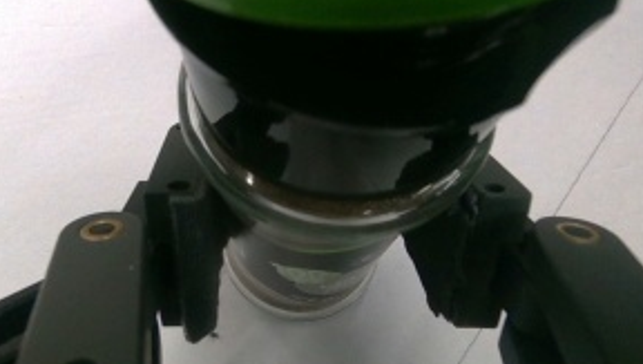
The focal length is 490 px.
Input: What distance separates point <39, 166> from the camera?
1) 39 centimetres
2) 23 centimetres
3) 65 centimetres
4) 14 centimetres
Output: 4)
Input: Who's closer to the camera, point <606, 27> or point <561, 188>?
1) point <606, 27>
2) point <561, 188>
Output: 2)
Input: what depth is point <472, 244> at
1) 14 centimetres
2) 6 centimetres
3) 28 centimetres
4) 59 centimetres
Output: 2)
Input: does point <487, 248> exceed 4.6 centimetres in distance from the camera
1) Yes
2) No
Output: 1)
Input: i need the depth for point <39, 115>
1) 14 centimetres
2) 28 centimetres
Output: 1)
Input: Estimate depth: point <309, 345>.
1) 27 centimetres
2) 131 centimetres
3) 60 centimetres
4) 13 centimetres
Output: 4)
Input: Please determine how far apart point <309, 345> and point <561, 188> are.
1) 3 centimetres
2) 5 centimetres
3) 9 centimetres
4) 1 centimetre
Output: 3)
